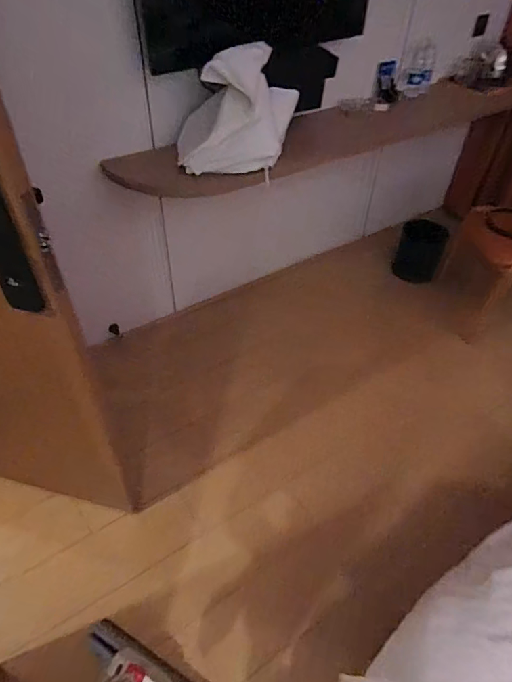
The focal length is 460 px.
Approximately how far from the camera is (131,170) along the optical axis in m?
1.653

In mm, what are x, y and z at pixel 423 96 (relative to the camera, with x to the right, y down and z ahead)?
(760, -1110, 2105)

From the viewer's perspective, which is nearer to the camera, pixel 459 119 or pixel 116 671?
pixel 116 671

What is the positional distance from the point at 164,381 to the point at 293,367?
0.589 m

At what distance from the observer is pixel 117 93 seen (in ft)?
4.776

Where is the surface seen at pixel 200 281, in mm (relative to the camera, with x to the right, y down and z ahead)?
(-302, -324, 2542)

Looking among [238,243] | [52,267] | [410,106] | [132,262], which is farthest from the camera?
[238,243]

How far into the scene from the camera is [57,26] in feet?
4.061

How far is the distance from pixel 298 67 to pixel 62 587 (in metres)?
1.895

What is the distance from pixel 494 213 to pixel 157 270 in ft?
4.706

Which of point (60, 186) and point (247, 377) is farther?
point (247, 377)

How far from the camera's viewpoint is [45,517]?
1.577 m

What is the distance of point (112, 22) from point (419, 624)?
1.669 m

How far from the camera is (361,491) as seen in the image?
1.534 m

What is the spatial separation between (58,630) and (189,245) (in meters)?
1.673

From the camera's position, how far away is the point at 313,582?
135.4 centimetres

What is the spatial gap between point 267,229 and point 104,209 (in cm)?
105.0

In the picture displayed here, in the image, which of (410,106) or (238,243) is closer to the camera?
(410,106)

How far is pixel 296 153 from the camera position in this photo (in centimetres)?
227.2

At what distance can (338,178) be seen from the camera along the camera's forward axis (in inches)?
92.56

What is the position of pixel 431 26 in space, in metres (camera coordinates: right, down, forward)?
(0.717, -1.287, 1.895)

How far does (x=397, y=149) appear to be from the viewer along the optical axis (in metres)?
2.273

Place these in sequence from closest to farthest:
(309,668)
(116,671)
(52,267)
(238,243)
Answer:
(52,267) → (116,671) → (309,668) → (238,243)
